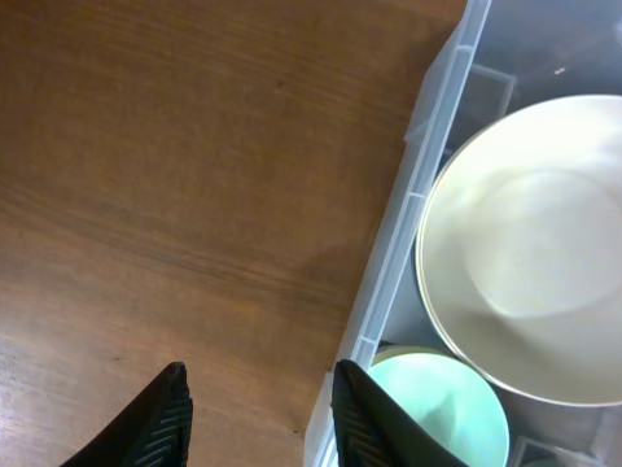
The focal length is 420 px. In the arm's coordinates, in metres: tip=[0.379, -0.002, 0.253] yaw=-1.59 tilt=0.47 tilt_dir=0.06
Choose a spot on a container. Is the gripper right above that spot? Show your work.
Container: at (603, 60)
Going straight down, the gripper lands at: (276, 277)
Offset right in the picture ≈ 0.221 m
Offset up in the picture ≈ 0.156 m
Picture right, in the arm's axes = (cos(yaw), sin(yaw)) = (cos(-1.59), sin(-1.59)) = (-0.019, -1.000)
Picture up, in the arm's axes = (-sin(yaw), cos(yaw)) = (1.000, -0.019)
Move = offset right × picture right + offset up × picture up = 0.221 × (-0.019, -1.000) + 0.156 × (1.000, -0.019) = (0.152, -0.224) m
Target = tip + move = (0.379, -0.002) + (0.152, -0.224) = (0.531, -0.226) m
Length of the move = √(0.152² + (-0.224)²) = 0.271 m
Lined up (within 0.02 m)? 0.271 ≥ 0.02, so no
